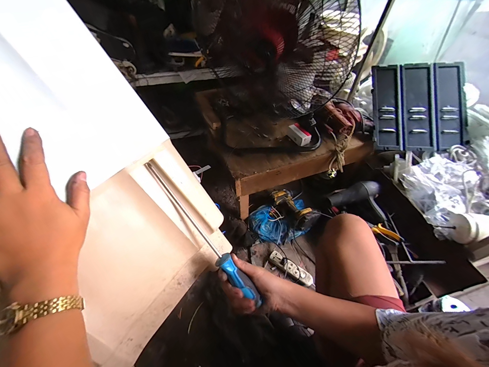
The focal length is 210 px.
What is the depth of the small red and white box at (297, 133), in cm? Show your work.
Endpoints: (288, 126), (309, 144)
Real span ≈ 10.9 cm
Span in the image = √((309 - 288)² + (144 - 126)²) = 28 px
Depth = focal length · real span / span in the image = 210 · 10.9 / 28 = 81.8 cm
